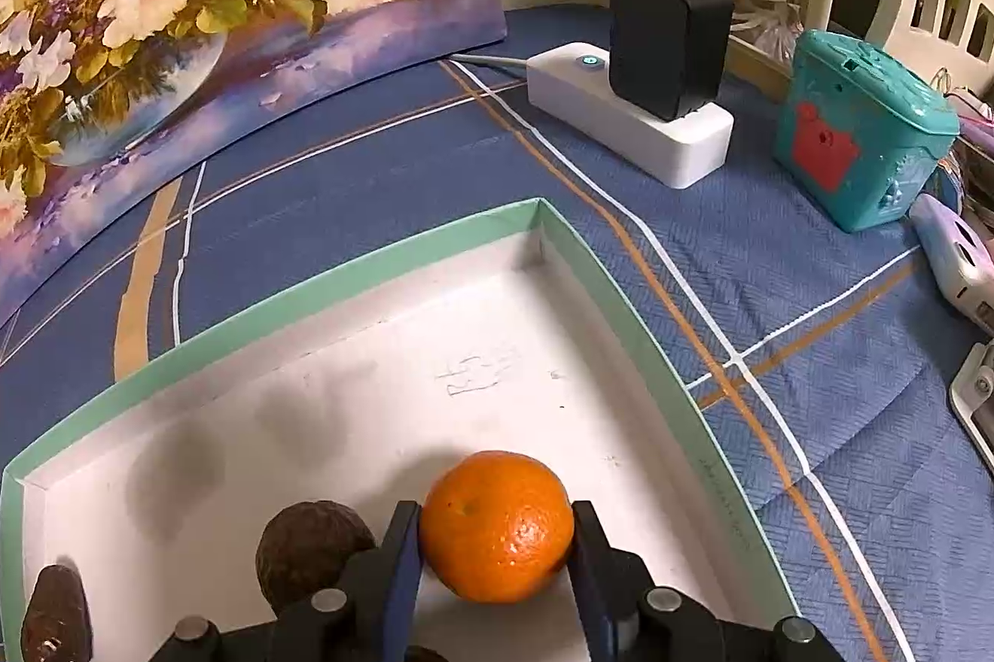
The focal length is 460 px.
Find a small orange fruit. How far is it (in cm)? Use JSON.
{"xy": [498, 525], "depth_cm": 9.9}
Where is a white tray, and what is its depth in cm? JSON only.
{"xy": [485, 332], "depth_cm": 16.5}
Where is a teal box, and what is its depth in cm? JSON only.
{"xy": [849, 152], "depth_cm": 14.4}
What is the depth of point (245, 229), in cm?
21.1
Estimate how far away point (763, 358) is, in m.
0.146
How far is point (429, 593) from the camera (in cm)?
12.7
